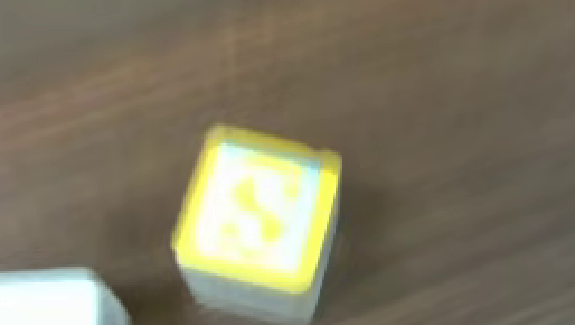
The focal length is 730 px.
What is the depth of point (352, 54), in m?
0.204
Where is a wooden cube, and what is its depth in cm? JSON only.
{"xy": [253, 236], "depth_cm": 15.2}
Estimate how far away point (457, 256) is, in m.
0.186
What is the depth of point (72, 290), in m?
0.148
